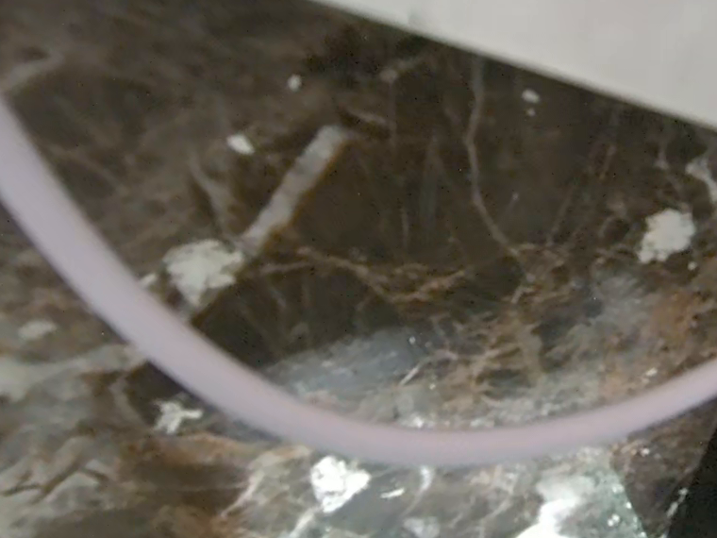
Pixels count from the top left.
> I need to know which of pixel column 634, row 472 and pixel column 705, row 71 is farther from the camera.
pixel column 634, row 472
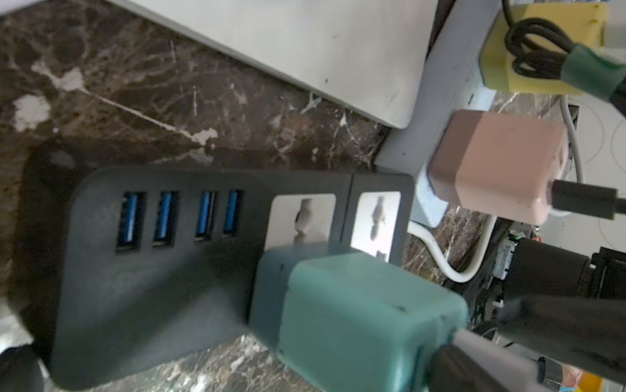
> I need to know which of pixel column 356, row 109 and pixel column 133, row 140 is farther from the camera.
pixel column 356, row 109
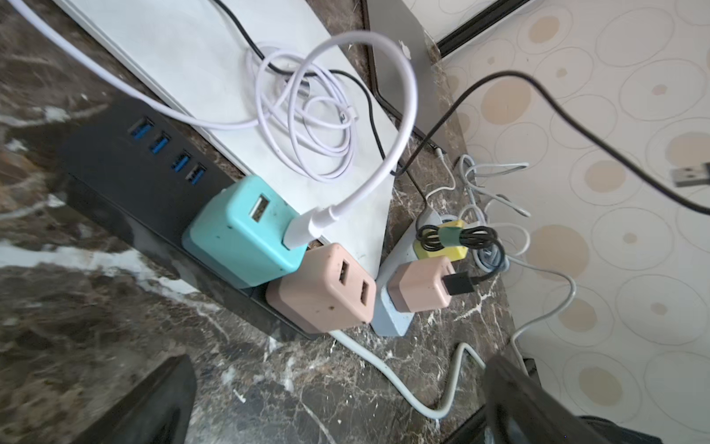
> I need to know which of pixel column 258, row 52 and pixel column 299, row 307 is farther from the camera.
pixel column 258, row 52
